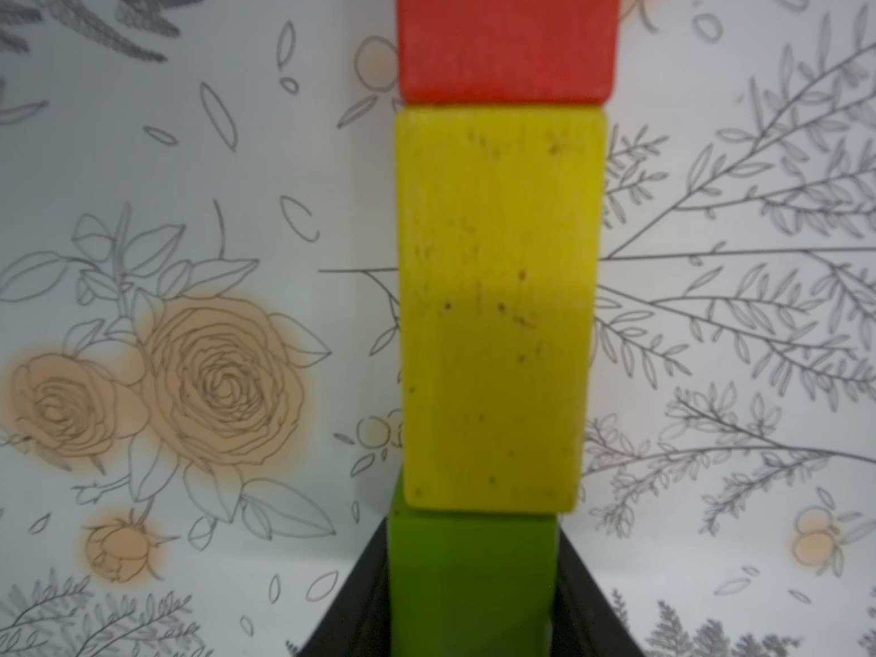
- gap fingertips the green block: 29 millimeters
